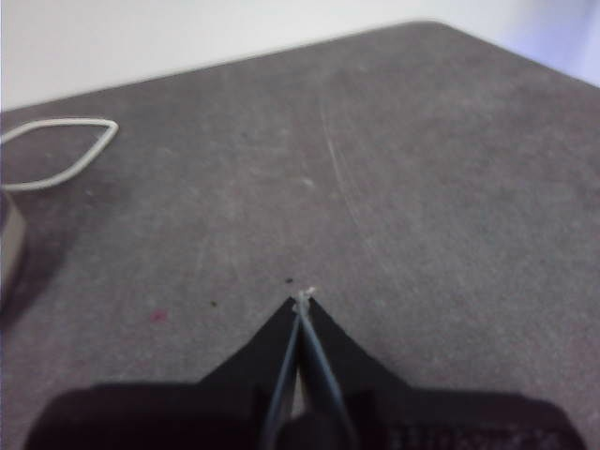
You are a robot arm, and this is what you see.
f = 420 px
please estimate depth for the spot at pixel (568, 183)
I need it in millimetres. Somewhere near 331 millimetres.
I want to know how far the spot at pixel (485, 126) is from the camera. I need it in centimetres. Roughly 42 centimetres.
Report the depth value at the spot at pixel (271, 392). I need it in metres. About 0.08 metres from the camera.
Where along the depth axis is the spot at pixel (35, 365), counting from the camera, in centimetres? I'd estimate 26 centimetres.
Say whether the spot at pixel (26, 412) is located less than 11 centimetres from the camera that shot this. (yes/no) no
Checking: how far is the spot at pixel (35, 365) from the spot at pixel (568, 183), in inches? Straight line: 16 inches.
